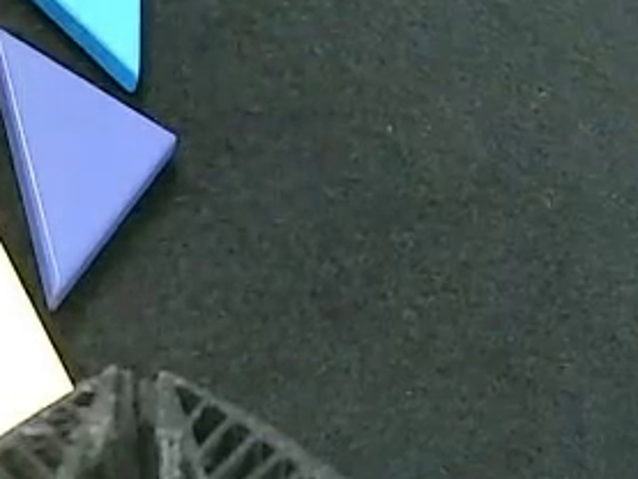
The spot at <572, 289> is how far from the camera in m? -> about 0.240 meters
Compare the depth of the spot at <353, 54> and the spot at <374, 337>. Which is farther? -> the spot at <353, 54>
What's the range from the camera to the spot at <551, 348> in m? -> about 0.229 meters
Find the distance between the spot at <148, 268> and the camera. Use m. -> about 0.205 meters
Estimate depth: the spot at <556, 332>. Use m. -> about 0.232 meters
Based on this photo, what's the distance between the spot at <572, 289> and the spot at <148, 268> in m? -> about 0.096 meters
